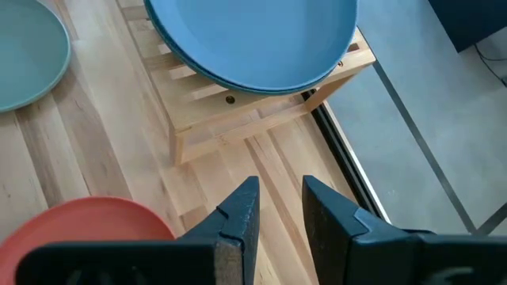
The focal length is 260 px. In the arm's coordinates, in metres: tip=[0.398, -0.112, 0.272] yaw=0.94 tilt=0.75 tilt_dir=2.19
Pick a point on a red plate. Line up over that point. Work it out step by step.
Red plate: at (92, 218)
Going straight down, the gripper lands at: (210, 219)
Gap right in the image ≈ -0.144 m
Gap up in the image ≈ -0.003 m
Image right, in the arm's axes = (cos(yaw), sin(yaw)) = (cos(0.94), sin(0.94)) = (0.590, 0.808)
Image up, in the arm's axes = (-sin(yaw), cos(yaw)) = (-0.808, 0.590)
Move = gap right · image right + gap up · image up = -0.144 · (0.590, 0.808) + (-0.003) · (-0.808, 0.590) = (-0.083, -0.118) m
Goal = tip + move = (0.398, -0.112) + (-0.083, -0.118) = (0.315, -0.230) m
Distance to move = √((-0.083)² + (-0.118)²) = 0.144 m
Lined up before the move (within 0.02 m)? 0.144 ≥ 0.02, so no
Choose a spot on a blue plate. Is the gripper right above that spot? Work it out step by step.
Blue plate: at (266, 46)
Going straight down, the gripper lands at: (210, 219)
Gap right in the image ≈ 0.024 m
Gap up in the image ≈ 0.151 m
Image right, in the arm's axes = (cos(yaw), sin(yaw)) = (cos(0.94), sin(0.94)) = (0.590, 0.808)
Image up, in the arm's axes = (-sin(yaw), cos(yaw)) = (-0.808, 0.590)
Move = gap right · image right + gap up · image up = 0.024 · (0.590, 0.808) + 0.151 · (-0.808, 0.590) = (-0.108, 0.108) m
Goal = tip + move = (0.398, -0.112) + (-0.108, 0.108) = (0.290, -0.004) m
Distance to move = √((-0.108)² + 0.108²) = 0.153 m
Lined up (within 0.02 m)? 0.153 ≥ 0.02, so no
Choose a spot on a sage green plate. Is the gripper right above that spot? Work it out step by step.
Sage green plate: at (34, 36)
Going straight down, the gripper lands at: (210, 219)
Gap right in the image ≈ -0.261 m
Gap up in the image ≈ 0.239 m
Image right, in the arm's axes = (cos(yaw), sin(yaw)) = (cos(0.94), sin(0.94)) = (0.590, 0.808)
Image up, in the arm's axes = (-sin(yaw), cos(yaw)) = (-0.808, 0.590)
Move = gap right · image right + gap up · image up = -0.261 · (0.590, 0.808) + 0.239 · (-0.808, 0.590) = (-0.347, -0.070) m
Goal = tip + move = (0.398, -0.112) + (-0.347, -0.070) = (0.051, -0.182) m
Distance to move = √((-0.347)² + (-0.070)²) = 0.354 m
Lined up (within 0.02 m)? 0.354 ≥ 0.02, so no
